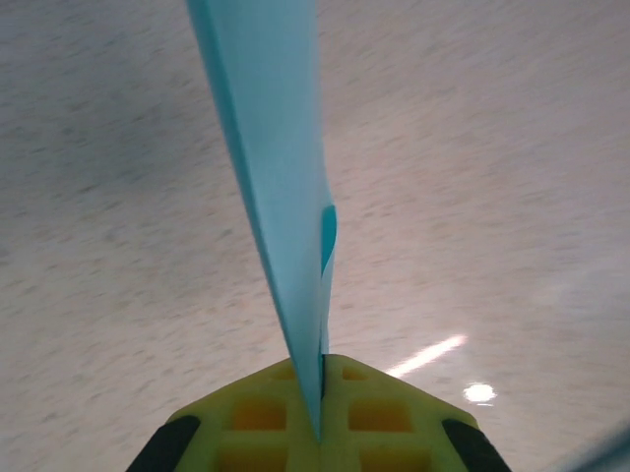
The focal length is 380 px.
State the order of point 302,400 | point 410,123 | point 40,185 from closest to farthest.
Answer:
1. point 302,400
2. point 40,185
3. point 410,123

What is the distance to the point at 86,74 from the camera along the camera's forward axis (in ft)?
0.800

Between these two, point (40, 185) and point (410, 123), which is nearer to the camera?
point (40, 185)

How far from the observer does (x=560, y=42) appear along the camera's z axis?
299 millimetres

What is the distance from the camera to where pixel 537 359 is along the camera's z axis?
28.6 centimetres

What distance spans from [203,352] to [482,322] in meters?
0.199

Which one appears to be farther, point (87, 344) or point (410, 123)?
point (410, 123)

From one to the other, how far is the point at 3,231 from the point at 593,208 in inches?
16.38

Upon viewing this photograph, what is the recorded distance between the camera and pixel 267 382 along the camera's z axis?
7.5 cm

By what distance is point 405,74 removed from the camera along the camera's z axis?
0.277 meters

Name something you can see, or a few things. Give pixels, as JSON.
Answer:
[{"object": "paper", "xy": [271, 147]}]

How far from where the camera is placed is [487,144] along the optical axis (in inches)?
11.25

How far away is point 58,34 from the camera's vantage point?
0.242m

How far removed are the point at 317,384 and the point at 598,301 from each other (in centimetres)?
31.6

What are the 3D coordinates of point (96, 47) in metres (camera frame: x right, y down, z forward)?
(-0.141, -0.122, 0.245)

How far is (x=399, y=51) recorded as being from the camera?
10.92 inches

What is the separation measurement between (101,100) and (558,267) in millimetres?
347

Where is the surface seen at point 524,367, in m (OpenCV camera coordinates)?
(0.157, 0.099, 0.284)
